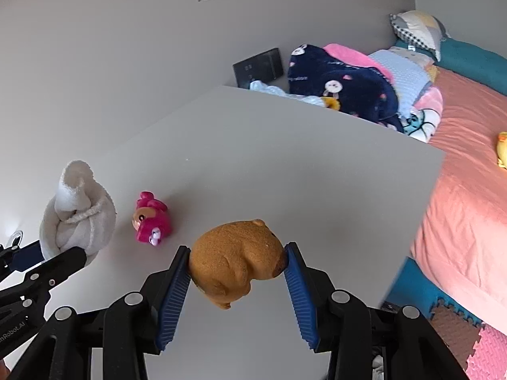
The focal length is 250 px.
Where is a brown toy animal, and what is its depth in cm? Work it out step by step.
Location: (237, 253)
Edges: (196, 284), (272, 233)
Apparent size = √((272 - 196)² + (284 - 233)²) = 92 px
Actual size ≈ 4.2 cm
Distance from the camera = focal length × actual size / apparent size = 250 × 4.2 / 92 = 11.4 cm
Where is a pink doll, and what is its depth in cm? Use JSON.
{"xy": [150, 220], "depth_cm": 23.5}
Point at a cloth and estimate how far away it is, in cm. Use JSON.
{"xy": [364, 93], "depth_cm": 46.3}
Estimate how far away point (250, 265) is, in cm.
10.6
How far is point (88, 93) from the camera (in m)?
0.366
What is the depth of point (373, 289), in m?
0.171
